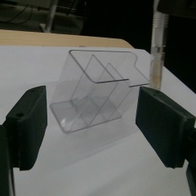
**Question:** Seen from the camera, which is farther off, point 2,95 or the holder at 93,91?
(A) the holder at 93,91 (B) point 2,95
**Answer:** (B)

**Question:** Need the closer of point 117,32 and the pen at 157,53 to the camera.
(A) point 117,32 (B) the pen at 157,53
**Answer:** (B)

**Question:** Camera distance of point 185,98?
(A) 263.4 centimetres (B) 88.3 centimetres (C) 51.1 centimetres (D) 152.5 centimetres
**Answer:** (C)

